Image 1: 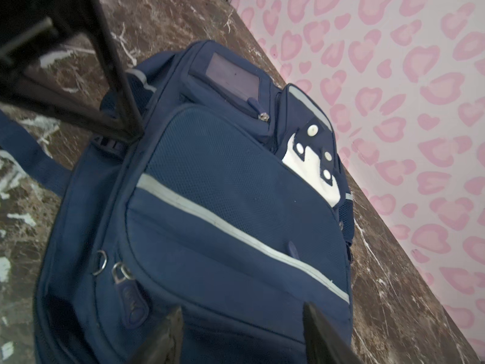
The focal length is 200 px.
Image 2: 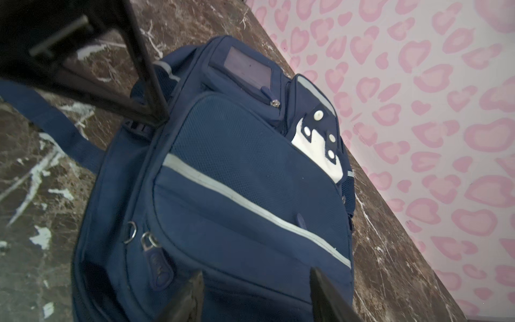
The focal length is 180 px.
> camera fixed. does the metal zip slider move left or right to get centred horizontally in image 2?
right
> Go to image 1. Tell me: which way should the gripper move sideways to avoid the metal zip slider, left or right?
right
